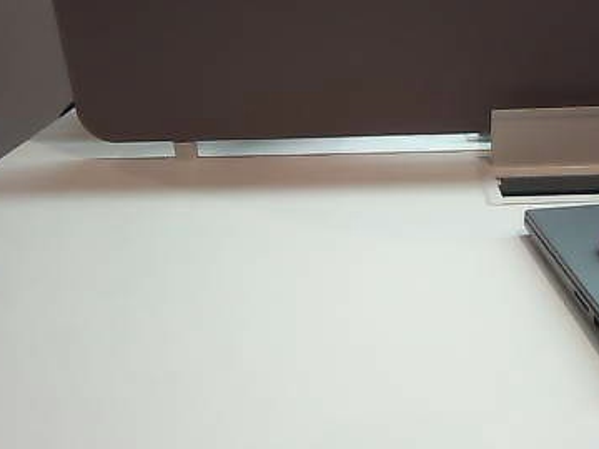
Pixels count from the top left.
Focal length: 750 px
Prompt: camera to the spot at pixel (137, 125) distance pls
Response: 81.5 cm.

Prompt: What distance is the spot at pixel (132, 67) from the camera at?
Response: 78.9 cm.

Prompt: How far from the camera would you say the spot at pixel (378, 190) is?
Response: 69.5 cm.

